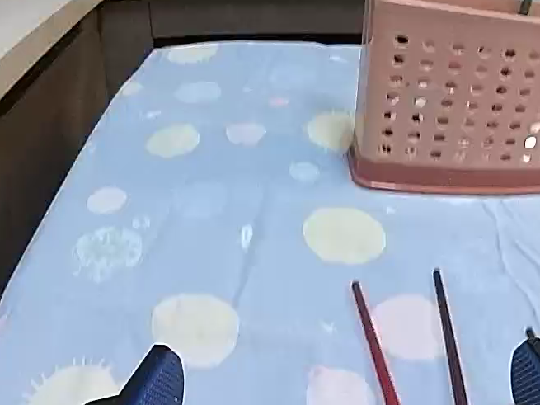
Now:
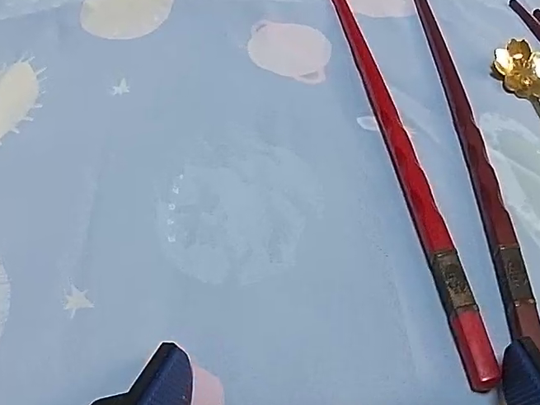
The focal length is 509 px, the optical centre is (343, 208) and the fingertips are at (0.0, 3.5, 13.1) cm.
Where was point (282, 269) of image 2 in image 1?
out of view
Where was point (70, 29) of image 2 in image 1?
[142, 337]
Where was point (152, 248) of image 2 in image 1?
out of view
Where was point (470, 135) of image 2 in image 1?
out of view
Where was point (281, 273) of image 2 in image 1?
out of view
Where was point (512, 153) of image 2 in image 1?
out of view
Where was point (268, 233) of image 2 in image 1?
out of view
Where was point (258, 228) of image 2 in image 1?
out of view
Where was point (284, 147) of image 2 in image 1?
out of view
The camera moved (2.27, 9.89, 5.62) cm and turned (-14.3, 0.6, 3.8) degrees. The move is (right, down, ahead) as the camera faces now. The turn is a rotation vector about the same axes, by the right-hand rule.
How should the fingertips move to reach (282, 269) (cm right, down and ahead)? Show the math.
Same point in image 1: out of view, so can't triangulate
Depth ≈ 14.0 cm
Right of the camera = (x - centre x) × depth / focal length = (282 - 343) × 14.0 / 509 = -1.7 cm
Down from the camera = (y - centre y) × depth / focal length = (269 - 208) × 14.0 / 509 = 1.7 cm
Offset = (right, down, depth) - fingertips = (-1.7, 1.7, 14.0) - (0.0, 3.5, 13.1) = (-1.7, -1.8, 0.9) cm
Between the fingers? maybe
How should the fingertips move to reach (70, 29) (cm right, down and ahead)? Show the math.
Same point in image 1: (142, 337)
Lens distortion: too large to triangulate
Depth ≈ 21.2 cm
Right of the camera ≈ -13.3 cm
Down from the camera ≈ -8.8 cm
Offset = (right, down, depth) - fingertips = (-13.3, -8.8, 21.2) - (0.0, 3.5, 13.1) = (-13.3, -12.3, 8.1) cm
Between the fingers? no
